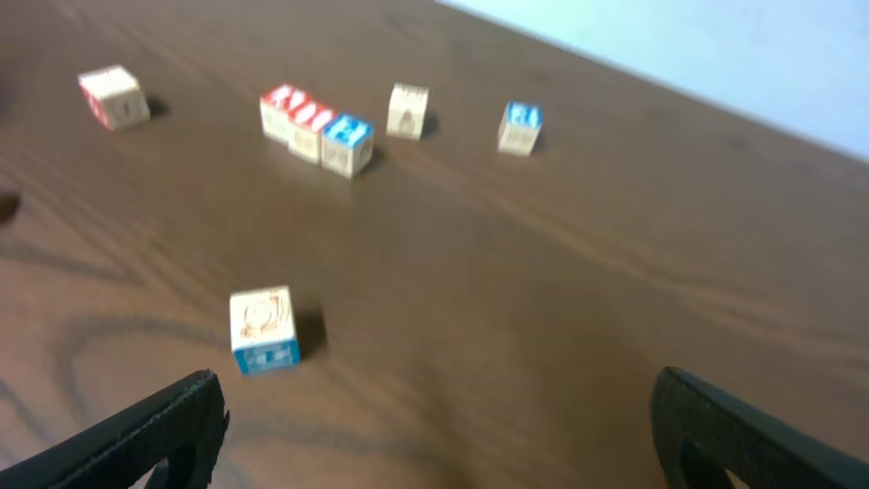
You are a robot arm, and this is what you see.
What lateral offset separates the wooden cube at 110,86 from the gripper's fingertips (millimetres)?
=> Should be 236 millimetres to the left.
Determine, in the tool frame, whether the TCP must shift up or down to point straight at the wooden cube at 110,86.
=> Shift up.
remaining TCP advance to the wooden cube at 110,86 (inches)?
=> Estimated 10.4 inches.
